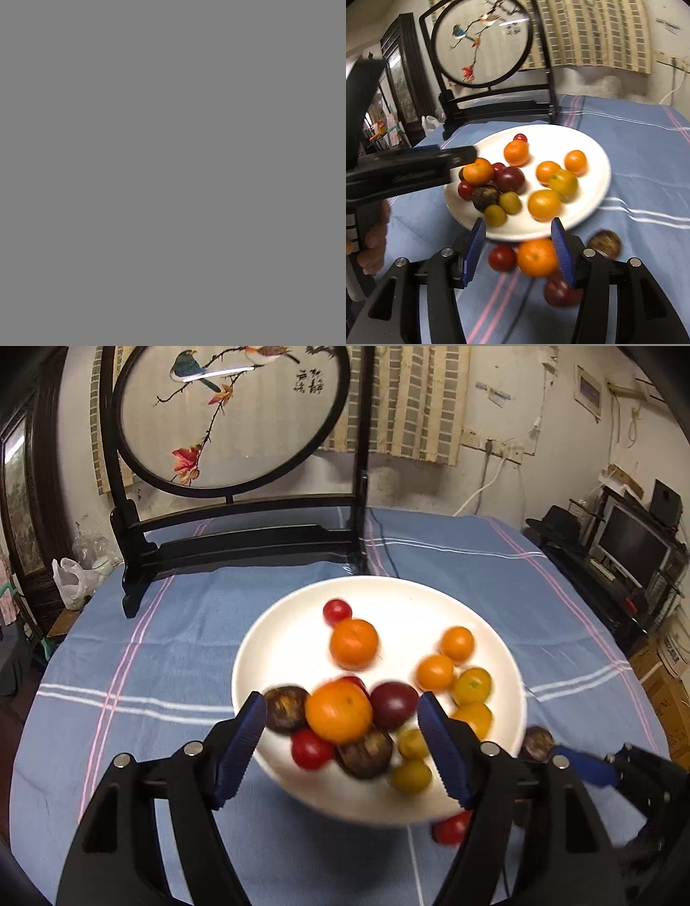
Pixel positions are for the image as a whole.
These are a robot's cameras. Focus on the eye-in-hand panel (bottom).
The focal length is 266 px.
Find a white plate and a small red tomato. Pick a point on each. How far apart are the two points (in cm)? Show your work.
White plate: at (276, 644), depth ≈ 24.9 cm
Small red tomato: at (337, 611), depth ≈ 27.0 cm
Difference across the image ≈ 6.7 cm
Depth difference = 27.0 − 24.9 = 2.1 cm
Straight-line distance = √(difference across the image² + depth difference²) = √(6.7² + 2.1²) = 7.0 cm
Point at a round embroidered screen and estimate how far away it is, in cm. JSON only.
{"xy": [233, 415], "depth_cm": 21.4}
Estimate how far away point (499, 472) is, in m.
0.86
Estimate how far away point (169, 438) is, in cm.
20.6
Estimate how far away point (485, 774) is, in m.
0.06
